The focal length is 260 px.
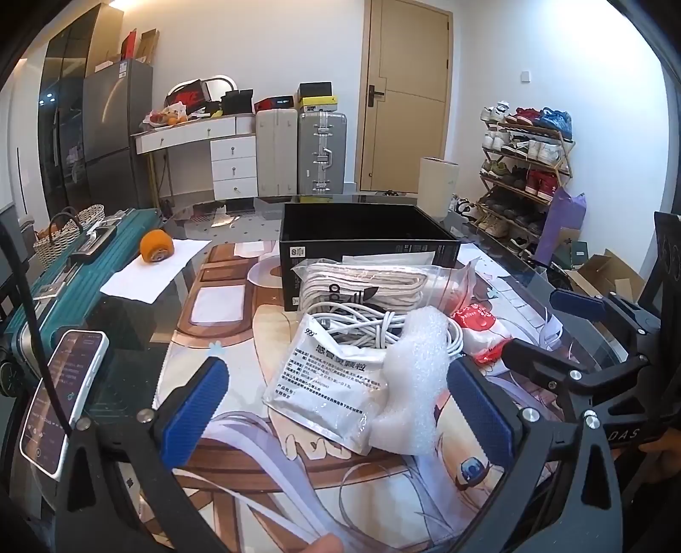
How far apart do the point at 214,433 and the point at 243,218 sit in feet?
1.399

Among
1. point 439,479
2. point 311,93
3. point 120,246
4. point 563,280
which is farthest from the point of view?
point 311,93

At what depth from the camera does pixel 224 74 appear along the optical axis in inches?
60.11

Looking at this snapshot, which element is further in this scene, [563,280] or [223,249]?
[563,280]

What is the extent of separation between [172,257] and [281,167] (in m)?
1.623

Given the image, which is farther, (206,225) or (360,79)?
(360,79)

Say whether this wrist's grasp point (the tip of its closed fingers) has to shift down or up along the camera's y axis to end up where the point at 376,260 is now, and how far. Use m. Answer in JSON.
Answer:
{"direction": "up", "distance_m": 0.054}

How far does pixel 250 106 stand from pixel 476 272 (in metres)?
1.922

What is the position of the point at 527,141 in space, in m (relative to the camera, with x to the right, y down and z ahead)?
(1.190, -0.896, 1.146)

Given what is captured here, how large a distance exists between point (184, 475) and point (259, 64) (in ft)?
8.196

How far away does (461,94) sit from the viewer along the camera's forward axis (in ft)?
6.125

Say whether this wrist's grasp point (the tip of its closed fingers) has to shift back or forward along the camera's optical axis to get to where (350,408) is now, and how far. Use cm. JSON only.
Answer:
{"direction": "forward", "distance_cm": 2.0}

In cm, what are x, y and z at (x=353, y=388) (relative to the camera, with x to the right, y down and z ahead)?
(0.9, 6.7, 15.7)

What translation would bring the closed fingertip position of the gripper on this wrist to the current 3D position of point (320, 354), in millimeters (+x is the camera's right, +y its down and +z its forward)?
(-12, 12, 37)

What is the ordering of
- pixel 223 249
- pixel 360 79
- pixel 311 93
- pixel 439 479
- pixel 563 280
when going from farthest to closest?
1. pixel 360 79
2. pixel 311 93
3. pixel 563 280
4. pixel 223 249
5. pixel 439 479

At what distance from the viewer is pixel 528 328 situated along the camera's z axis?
24.3 centimetres

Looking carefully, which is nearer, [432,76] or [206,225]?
[206,225]

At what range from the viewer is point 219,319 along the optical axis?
0.770 ft

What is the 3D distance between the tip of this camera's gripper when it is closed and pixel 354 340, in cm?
6.7

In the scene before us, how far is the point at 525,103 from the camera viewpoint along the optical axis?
3.872 ft

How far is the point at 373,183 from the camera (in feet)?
7.939

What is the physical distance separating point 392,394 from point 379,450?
4.4 centimetres

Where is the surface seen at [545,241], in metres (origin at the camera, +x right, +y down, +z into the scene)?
(1.139, -0.227, 1.104)

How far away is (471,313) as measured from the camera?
0.224m

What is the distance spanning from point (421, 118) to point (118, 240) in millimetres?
2586

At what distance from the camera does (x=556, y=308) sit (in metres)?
0.172

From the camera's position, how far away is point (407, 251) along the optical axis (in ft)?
0.780
